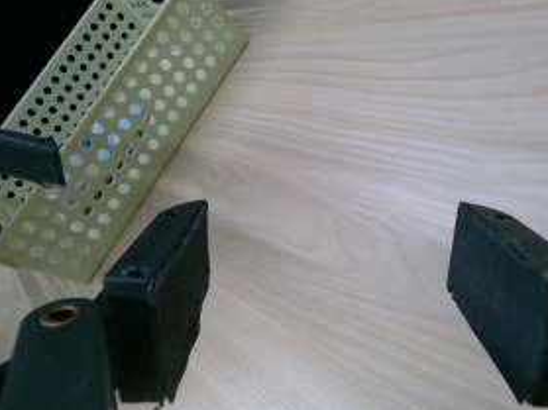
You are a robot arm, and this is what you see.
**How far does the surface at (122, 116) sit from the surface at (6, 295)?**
about 26.3 centimetres

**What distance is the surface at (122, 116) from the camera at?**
about 34.4 centimetres

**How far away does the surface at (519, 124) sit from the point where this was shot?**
about 20.0 centimetres

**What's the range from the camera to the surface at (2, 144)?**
about 21.5 centimetres

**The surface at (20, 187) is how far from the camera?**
about 49.2 centimetres

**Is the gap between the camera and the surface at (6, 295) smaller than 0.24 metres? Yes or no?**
no

